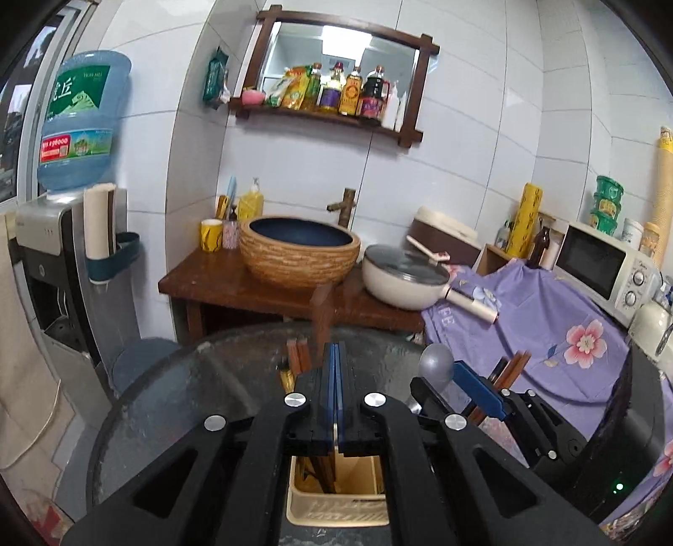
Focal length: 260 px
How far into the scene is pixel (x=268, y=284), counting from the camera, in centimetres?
74.3 cm
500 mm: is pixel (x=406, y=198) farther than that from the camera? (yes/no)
Yes
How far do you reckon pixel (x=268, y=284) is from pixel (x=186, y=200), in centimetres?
39.9 cm
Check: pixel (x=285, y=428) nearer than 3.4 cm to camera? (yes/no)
No
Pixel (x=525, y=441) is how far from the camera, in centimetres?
10.5 cm
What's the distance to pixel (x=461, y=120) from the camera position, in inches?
34.8 in
